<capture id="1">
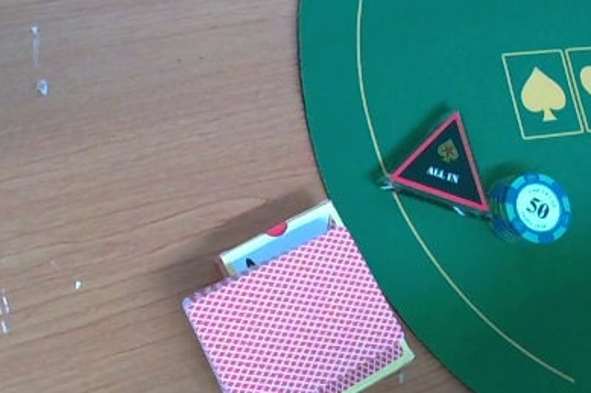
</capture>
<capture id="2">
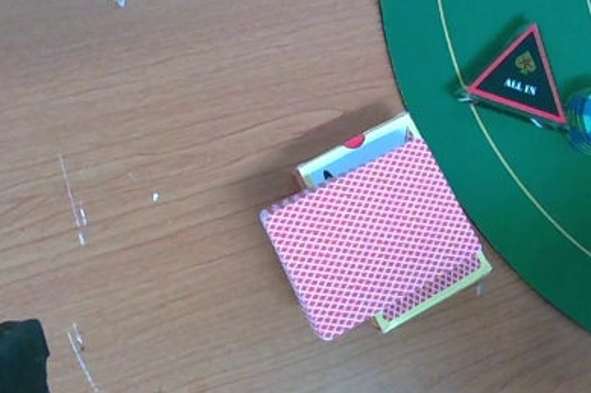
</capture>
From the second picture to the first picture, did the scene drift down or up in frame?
down

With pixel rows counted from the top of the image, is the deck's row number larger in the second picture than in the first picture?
no

